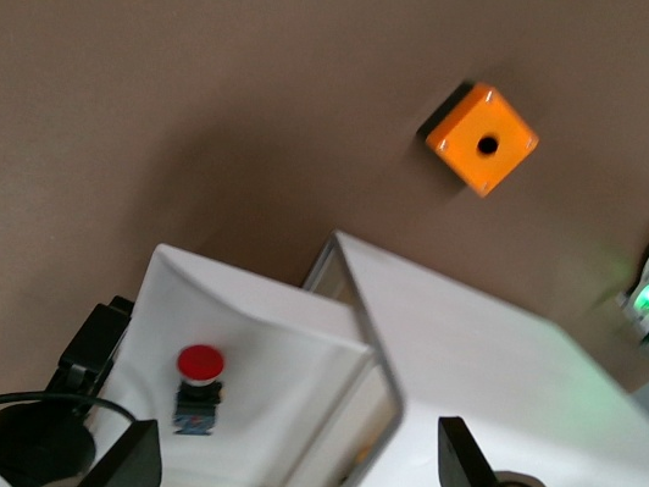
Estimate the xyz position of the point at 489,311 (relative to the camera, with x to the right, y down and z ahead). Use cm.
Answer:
(19.5, 8.1, 55.3)

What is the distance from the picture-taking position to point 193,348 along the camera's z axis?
404 mm

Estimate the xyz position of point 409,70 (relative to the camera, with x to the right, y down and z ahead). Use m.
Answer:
(0.084, -0.172, 0.471)

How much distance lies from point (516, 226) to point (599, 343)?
26.7 cm

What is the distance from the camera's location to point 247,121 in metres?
0.474

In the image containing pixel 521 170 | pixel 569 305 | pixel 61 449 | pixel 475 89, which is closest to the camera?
pixel 61 449

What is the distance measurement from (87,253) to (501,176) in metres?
0.445

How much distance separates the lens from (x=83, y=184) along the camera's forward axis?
0.481 metres

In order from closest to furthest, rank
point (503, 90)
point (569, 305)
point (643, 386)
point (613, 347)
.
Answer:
point (503, 90) → point (569, 305) → point (613, 347) → point (643, 386)

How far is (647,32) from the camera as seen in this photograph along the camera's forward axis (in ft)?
1.587

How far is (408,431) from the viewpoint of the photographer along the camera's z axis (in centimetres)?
29.4

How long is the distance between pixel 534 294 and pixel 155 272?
0.491m

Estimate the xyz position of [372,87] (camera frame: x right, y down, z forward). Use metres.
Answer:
(0.048, -0.156, 0.474)

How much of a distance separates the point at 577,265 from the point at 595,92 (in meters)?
0.223

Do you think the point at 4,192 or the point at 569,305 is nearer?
the point at 4,192

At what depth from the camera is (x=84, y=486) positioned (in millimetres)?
114

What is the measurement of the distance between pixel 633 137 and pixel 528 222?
0.488 feet

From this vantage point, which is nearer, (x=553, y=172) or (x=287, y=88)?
(x=287, y=88)

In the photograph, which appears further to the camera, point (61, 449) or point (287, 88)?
point (287, 88)

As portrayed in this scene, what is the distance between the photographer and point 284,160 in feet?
1.631

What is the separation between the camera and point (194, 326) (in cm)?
39.5

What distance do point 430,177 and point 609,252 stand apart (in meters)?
0.282

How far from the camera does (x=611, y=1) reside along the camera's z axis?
0.465m
